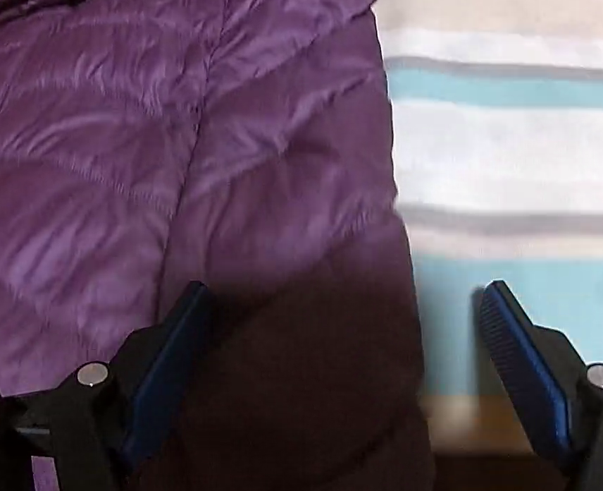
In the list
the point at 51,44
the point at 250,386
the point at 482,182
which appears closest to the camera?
the point at 250,386

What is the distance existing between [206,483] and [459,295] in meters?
0.08

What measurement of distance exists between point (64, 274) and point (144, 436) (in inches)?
2.83

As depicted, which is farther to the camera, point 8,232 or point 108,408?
point 8,232

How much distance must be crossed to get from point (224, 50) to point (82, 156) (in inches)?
2.70

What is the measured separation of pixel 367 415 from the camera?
0.09 metres

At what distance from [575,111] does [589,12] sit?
0.07 m

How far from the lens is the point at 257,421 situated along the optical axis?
0.10m

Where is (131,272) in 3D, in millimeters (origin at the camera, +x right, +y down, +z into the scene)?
(-50, 9, 122)

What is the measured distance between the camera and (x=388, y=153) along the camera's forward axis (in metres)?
0.13

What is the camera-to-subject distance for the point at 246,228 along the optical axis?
120 millimetres

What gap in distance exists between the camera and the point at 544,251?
0.11m

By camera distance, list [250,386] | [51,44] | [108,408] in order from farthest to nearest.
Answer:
[51,44], [250,386], [108,408]

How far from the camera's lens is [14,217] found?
5.23 inches

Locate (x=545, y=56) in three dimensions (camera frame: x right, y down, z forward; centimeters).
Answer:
(9.4, -7.0, 13.6)

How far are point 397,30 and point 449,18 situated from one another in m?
0.02

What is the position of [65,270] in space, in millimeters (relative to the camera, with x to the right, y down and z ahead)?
(-73, 10, 121)

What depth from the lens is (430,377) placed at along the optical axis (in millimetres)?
107

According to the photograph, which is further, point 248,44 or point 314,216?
point 248,44

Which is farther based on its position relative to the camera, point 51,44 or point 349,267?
point 51,44

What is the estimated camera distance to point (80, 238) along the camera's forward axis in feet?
0.41

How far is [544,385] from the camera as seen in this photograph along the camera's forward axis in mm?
67

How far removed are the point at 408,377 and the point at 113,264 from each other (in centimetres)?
8.8
